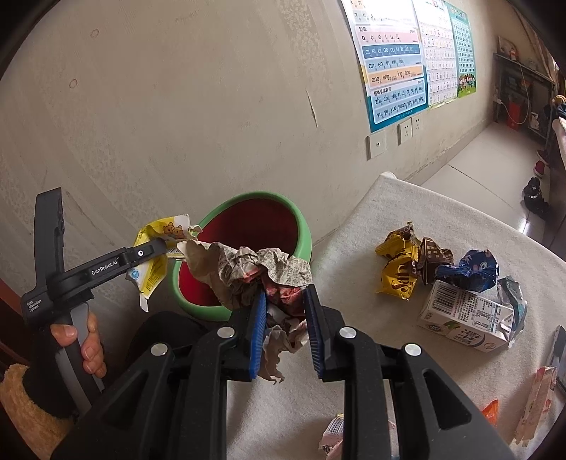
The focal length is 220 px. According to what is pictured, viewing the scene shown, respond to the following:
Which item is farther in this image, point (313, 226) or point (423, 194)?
point (313, 226)

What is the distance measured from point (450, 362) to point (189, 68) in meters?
0.61

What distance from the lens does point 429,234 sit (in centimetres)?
26.9

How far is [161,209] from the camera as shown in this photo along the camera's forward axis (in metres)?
0.45

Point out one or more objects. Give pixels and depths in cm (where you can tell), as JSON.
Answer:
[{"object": "white cloth", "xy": [407, 198], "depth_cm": 32.4}, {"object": "yellow carton", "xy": [152, 272], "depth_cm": 21.7}, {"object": "bin", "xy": [304, 230], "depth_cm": 31.5}, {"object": "yellow wrapper", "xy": [396, 269], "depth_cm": 22.2}, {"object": "brown wrapper", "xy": [433, 258], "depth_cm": 21.0}, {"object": "blue wrapper", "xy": [471, 269]}]

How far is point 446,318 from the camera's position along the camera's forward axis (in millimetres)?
156

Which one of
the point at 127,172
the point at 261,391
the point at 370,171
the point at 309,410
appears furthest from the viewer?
the point at 370,171

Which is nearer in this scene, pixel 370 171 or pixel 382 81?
pixel 382 81

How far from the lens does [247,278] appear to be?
0.11 m

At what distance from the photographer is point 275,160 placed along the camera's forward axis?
0.52 metres

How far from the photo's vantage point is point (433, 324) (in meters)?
0.18

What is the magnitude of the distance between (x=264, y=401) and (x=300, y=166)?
533 millimetres

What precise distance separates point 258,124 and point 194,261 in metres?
0.42

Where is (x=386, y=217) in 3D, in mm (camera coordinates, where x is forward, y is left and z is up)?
(315, -163, 34)

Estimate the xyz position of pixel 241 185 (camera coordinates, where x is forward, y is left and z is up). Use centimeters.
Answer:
(51.9, 10.1, 13.2)

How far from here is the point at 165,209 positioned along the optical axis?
0.46 m

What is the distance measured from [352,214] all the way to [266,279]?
10.51 inches

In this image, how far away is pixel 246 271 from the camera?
0.11 metres
